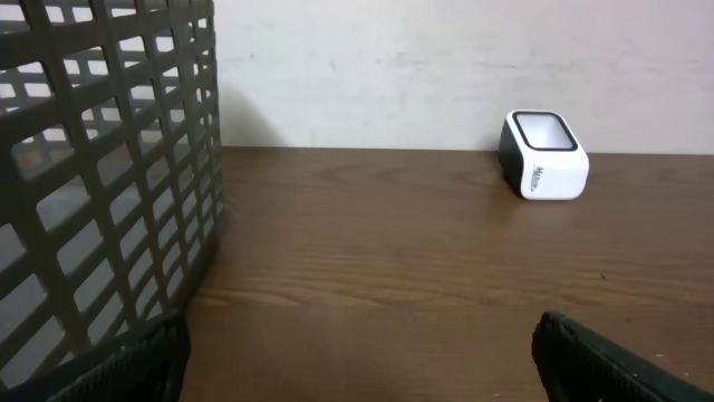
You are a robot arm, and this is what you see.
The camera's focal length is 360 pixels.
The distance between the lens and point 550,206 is 475 millimetres.
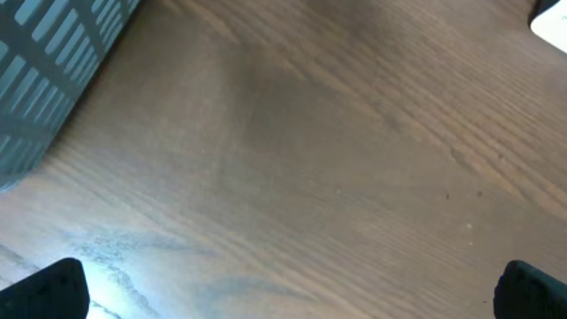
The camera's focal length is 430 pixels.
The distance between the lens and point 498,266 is 448 millimetres.
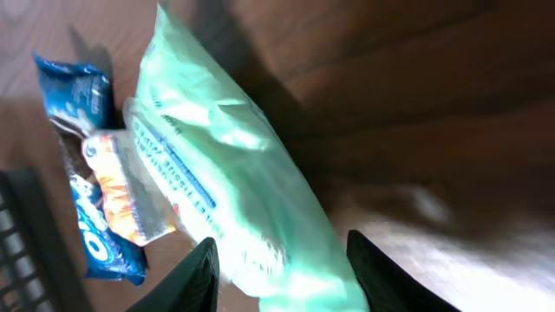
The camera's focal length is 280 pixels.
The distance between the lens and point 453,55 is 76 millimetres.
